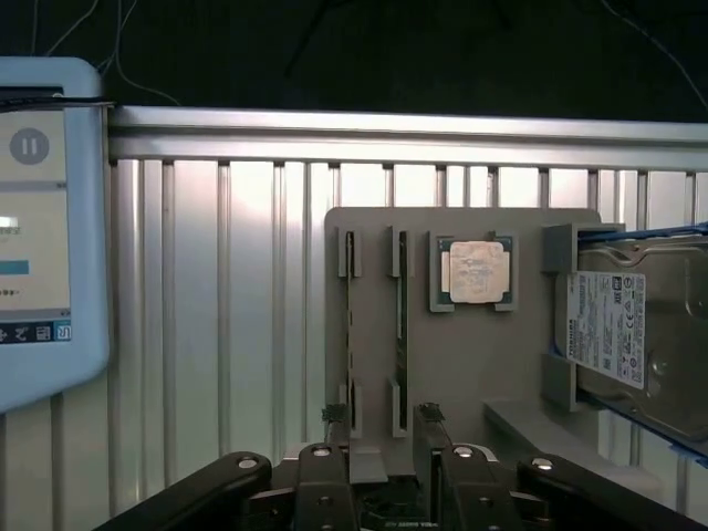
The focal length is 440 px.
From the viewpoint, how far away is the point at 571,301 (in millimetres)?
297

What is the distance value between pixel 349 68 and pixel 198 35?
0.400 metres

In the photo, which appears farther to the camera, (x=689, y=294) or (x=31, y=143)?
(x=31, y=143)

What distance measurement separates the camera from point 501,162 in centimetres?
32.9

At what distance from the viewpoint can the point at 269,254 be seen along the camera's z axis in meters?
0.318

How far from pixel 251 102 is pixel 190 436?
0.982 m

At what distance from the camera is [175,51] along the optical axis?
1121mm

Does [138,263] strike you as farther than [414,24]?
No

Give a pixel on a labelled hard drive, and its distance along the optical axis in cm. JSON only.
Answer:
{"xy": [631, 333], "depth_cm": 23.8}

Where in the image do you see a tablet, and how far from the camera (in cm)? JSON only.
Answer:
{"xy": [44, 221], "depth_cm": 27.7}

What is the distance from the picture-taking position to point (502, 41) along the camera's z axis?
116.0 cm

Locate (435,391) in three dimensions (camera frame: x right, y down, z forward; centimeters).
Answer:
(6.1, 8.8, 32.0)

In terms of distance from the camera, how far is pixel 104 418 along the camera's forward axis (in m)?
0.312

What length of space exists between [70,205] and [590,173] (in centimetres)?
37.3

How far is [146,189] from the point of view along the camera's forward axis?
1.024 ft

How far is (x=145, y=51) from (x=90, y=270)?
3.567 ft

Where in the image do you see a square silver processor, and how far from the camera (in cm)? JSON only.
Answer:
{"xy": [475, 271], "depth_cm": 30.7}

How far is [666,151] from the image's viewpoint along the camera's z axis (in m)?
0.339

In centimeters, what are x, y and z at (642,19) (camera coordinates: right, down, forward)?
(81.4, -70.8, 121.2)

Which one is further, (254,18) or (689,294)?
(254,18)
